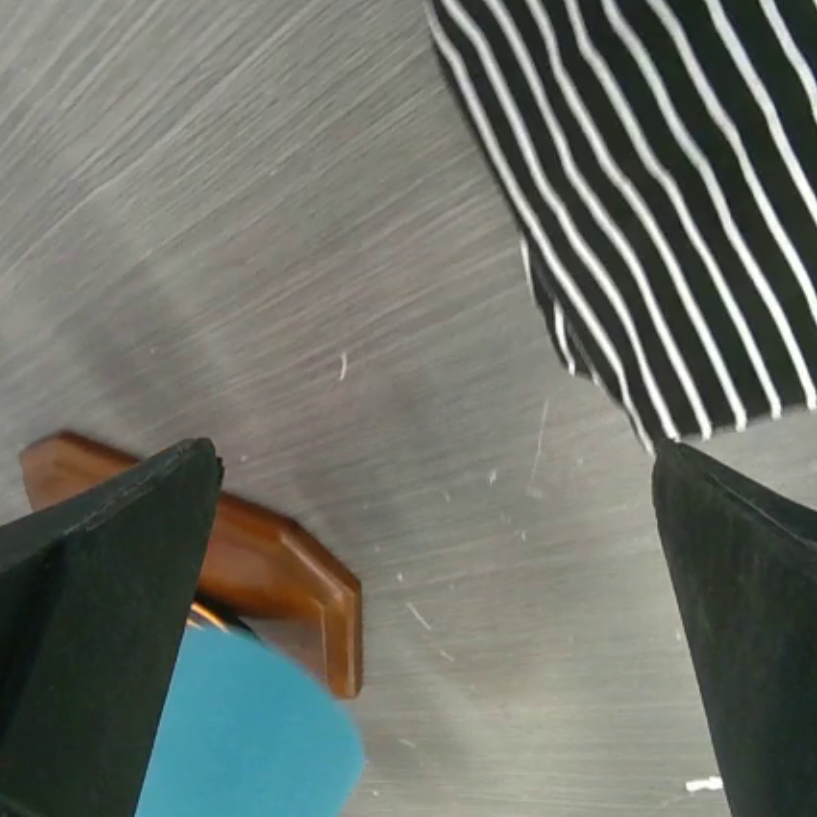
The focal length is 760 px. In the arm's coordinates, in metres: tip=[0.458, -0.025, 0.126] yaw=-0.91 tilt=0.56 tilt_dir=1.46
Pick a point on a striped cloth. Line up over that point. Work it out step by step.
Striped cloth: pixel (767, 116)
Spot straight below the gripper: (558, 296)
Error right in the picture ≈ 0.047 m
Error up in the picture ≈ 0.054 m
Picture right, in the arm's axes = (cos(yaw), sin(yaw)) = (cos(-0.91), sin(-0.91)) = (0.614, -0.790)
Picture up, in the arm's axes = (-sin(yaw), cos(yaw)) = (0.790, 0.614)
Move = error right · picture right + error up · picture up = 0.047 · (0.614, -0.790) + 0.054 · (0.790, 0.614) = (0.072, -0.004) m
New position = tip + move = (0.458, -0.025) + (0.072, -0.004) = (0.530, -0.029) m
Length of the move = √(0.072² + (-0.004)²) = 0.072 m
Lined up before the move (within 0.02 m)? 0.072 ≥ 0.02, so no
